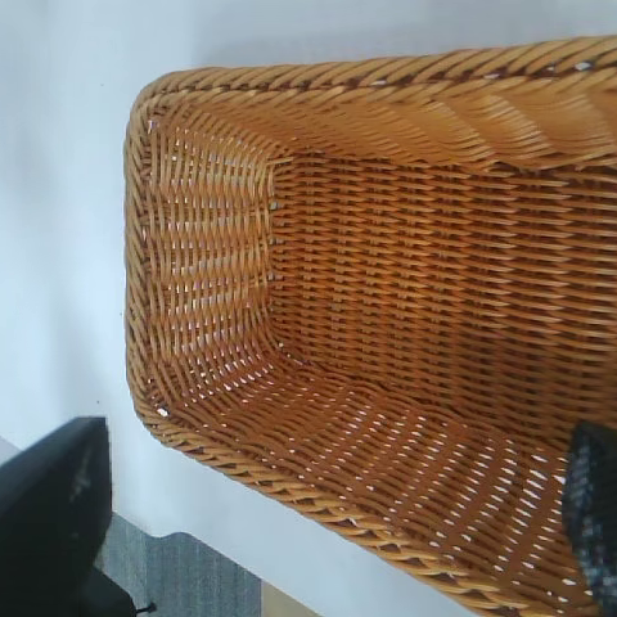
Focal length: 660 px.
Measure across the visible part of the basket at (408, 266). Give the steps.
Actual span: about 18.5 cm
Edge pixels: (435, 55), (439, 588)
Span in pixels = sqrt((439 - 435)^2 + (588 - 55)^2) = 533 px
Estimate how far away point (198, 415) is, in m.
0.349
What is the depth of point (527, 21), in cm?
28.8
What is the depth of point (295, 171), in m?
0.365
